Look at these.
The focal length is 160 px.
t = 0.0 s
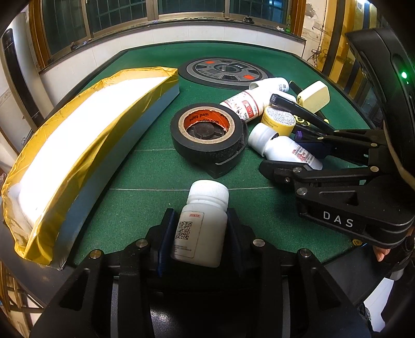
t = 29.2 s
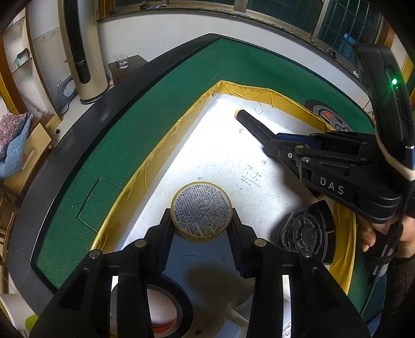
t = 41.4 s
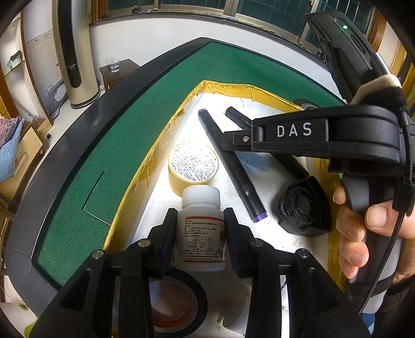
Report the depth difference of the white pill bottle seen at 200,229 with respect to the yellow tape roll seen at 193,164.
About -0.027 meters
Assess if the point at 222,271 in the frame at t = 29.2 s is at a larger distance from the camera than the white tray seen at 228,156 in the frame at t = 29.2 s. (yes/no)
No
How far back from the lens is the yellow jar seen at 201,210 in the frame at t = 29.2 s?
About 0.098 meters
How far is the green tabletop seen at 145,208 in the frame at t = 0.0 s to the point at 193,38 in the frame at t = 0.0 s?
About 1.434 meters
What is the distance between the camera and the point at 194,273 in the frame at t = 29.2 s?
About 0.106 meters
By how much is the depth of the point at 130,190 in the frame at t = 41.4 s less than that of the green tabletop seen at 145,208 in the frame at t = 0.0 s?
0.039 meters
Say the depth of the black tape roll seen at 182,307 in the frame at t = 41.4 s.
About 0.083 meters
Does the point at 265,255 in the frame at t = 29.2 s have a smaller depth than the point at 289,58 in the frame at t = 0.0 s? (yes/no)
Yes
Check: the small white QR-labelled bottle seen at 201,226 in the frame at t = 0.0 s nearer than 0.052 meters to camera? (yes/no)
No
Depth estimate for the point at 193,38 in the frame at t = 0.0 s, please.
About 0.998 meters
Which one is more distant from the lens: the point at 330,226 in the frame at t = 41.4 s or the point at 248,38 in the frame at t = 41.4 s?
The point at 248,38 in the frame at t = 41.4 s
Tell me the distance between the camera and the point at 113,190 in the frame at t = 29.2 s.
About 0.134 meters
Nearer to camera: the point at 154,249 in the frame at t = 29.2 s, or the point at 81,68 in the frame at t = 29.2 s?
The point at 154,249 in the frame at t = 29.2 s
